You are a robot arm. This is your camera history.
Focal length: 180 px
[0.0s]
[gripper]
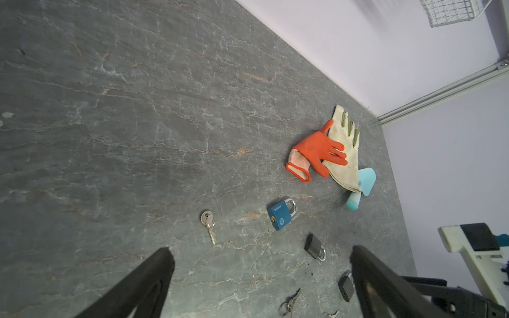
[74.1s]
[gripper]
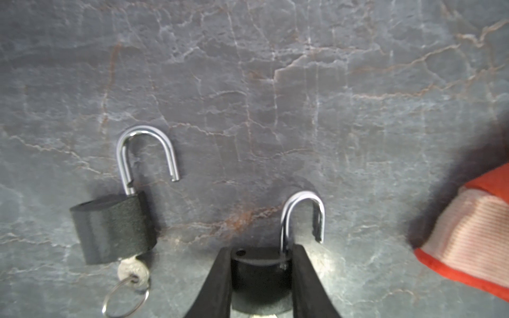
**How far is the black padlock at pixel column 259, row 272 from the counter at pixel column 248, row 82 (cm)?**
The real-world distance between the black padlock at pixel column 259, row 272 and the counter at pixel column 248, row 82 is approximately 9 centimetres.

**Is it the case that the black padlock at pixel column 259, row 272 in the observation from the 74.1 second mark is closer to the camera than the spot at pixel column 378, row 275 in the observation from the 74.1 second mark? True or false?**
true

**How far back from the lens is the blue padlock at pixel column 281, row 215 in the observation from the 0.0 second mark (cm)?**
By my estimate, the blue padlock at pixel column 281, row 215 in the observation from the 0.0 second mark is 31 centimetres from the camera.

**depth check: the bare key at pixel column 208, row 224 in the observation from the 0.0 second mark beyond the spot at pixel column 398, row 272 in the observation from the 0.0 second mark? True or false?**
false

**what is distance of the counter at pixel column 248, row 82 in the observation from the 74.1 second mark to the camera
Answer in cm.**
Measured from the camera, the counter at pixel column 248, row 82 in the observation from the 74.1 second mark is 9 centimetres away.

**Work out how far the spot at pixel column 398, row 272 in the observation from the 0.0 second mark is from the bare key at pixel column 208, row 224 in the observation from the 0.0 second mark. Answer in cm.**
As the crow flies, the spot at pixel column 398, row 272 in the observation from the 0.0 second mark to the bare key at pixel column 208, row 224 in the observation from the 0.0 second mark is 58 centimetres.

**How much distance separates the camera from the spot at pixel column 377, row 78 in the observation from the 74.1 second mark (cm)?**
The depth of the spot at pixel column 377, row 78 in the observation from the 74.1 second mark is 9 centimetres.

